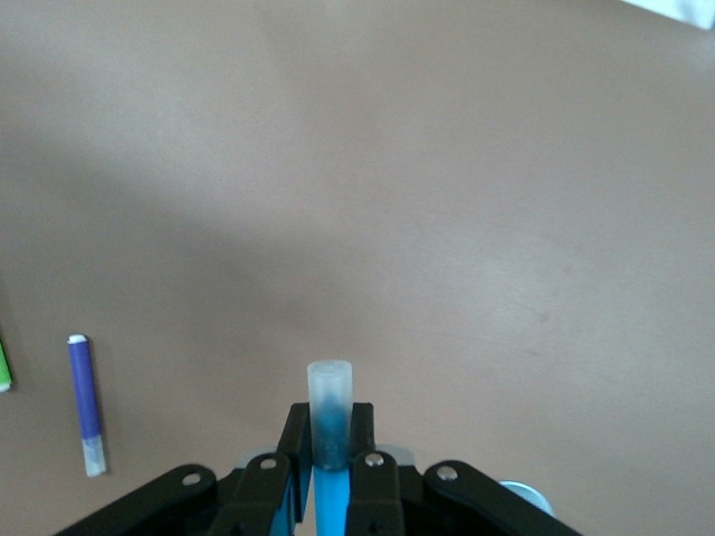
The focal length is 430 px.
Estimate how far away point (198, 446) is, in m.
0.408
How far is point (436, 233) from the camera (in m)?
0.393
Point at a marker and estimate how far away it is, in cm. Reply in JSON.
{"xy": [78, 343], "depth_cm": 40.2}
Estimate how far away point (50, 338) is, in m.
0.414
